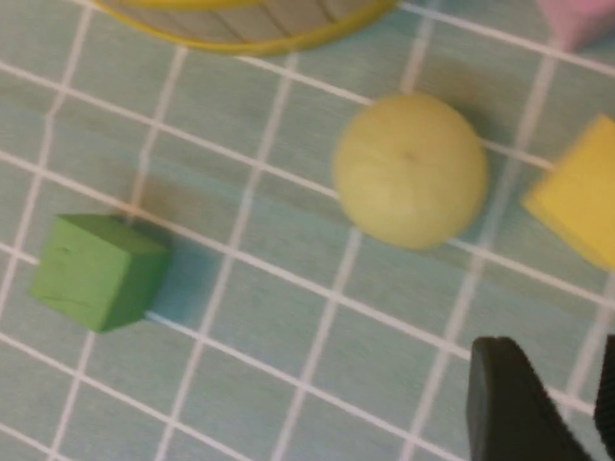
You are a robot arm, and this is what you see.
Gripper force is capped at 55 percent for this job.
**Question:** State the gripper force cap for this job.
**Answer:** The gripper force is capped at 55 percent.

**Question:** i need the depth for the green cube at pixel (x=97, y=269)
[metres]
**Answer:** 0.231m

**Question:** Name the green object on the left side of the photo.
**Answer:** A green cube

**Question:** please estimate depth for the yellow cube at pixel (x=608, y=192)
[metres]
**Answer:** 0.187m

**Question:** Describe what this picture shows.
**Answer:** A tiled surface seen from above holds several colored blocks, a rounded pale yellow object and part of a yellow-rimmed container, with dark gripper fingers at the lower right.

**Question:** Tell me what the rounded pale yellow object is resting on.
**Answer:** A tiled surface

